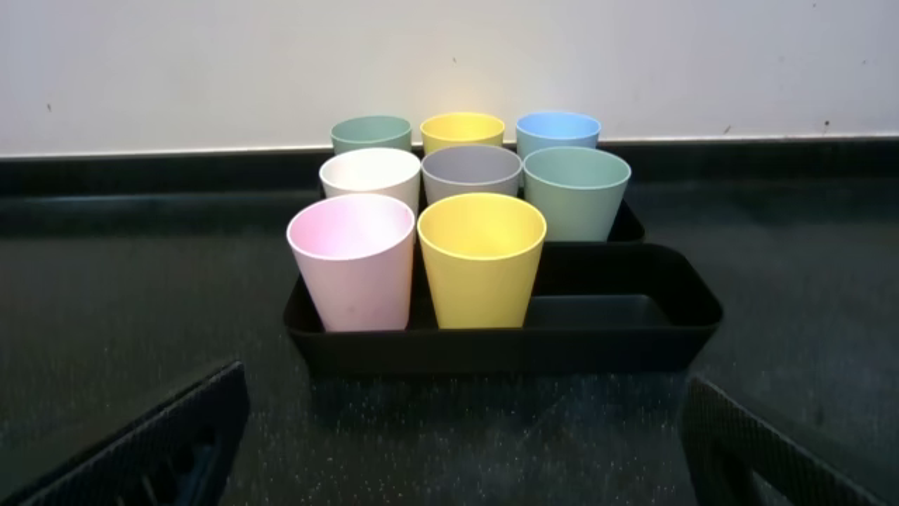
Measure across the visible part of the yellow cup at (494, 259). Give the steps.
Real size ≈ 7.1 cm
Opposite edges: (424, 261), (538, 258)
Size in the image = √((538 - 424)² + (261 - 258)²) = 114 px
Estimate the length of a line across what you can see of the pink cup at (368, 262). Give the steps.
Real size ≈ 7.2 cm
Opposite edges: (297, 262), (412, 262)
Size in the image = 412 - 297 = 115 px
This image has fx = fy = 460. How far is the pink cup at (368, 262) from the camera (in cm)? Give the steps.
Distance from the camera = focal length × real size / size in the image = 460 × 7.2 / 115 = 28.8 cm
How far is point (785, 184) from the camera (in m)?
0.538
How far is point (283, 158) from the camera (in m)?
0.551
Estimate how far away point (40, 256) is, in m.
0.448
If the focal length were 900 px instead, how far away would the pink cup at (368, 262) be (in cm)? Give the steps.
Distance from the camera = focal length × real size / size in the image = 900 × 7.2 / 115 = 56.3 cm
